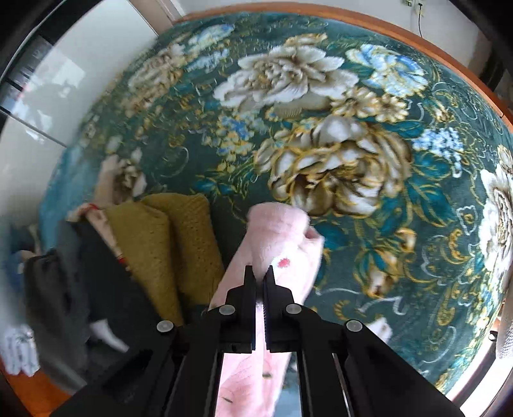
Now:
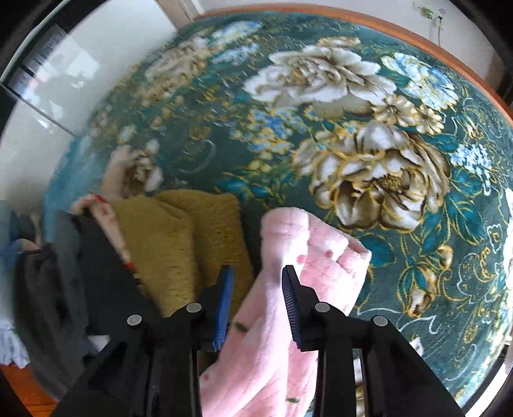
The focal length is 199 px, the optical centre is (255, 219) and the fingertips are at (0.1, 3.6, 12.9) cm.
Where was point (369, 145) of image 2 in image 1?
[324, 139]
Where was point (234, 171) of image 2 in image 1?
[205, 174]
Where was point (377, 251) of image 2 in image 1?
[332, 236]
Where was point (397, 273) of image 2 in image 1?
[353, 256]
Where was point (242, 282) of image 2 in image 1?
[213, 267]
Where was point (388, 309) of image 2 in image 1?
[348, 290]
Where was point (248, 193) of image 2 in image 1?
[216, 192]
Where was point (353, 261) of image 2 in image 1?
[307, 246]
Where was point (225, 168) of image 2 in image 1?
[198, 171]
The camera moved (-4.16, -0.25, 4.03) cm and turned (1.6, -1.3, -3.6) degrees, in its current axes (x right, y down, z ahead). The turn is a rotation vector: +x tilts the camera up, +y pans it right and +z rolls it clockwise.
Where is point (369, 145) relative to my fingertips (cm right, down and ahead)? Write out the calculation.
Match in image 1: (324, 139)
Lens distortion: too large to triangulate
Depth ≈ 23.3 cm
Right of the camera ≈ 16.0 cm
Down from the camera ≈ -10.4 cm
Offset = (right, down, depth) - fingertips = (16.0, -10.4, 23.3) - (0.1, 3.6, 12.9) = (15.9, -14.0, 10.4) cm
Between the fingers? no
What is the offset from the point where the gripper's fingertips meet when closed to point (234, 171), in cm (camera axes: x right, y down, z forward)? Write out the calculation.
Match in image 1: (205, 174)
Lens distortion: too large to triangulate
Depth ≈ 28.9 cm
Right of the camera = (x - centre x) * depth / focal length = (234 - 255) * 28.9 / 199 = -3.0 cm
Down from the camera = (y - centre y) * depth / focal length = (171 - 219) * 28.9 / 199 = -7.0 cm
Offset = (right, down, depth) - fingertips = (-3.0, -7.0, 28.9) - (0.1, 3.6, 12.9) = (-3.1, -10.6, 16.0) cm
Between the fingers? no
